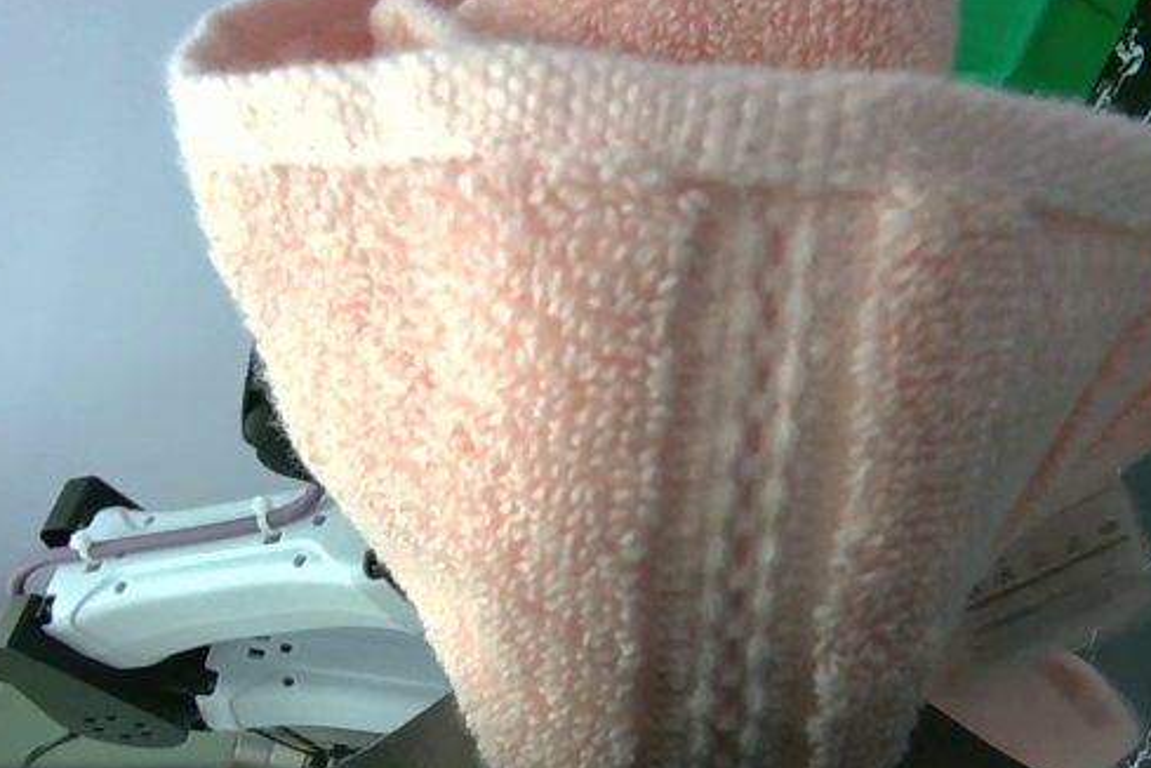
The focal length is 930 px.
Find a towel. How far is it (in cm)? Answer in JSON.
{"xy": [690, 323], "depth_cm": 5.4}
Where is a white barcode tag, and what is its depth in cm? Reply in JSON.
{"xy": [1072, 580], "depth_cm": 12.3}
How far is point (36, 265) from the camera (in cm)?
68.7
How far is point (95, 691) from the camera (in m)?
0.420
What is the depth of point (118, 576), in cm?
39.7
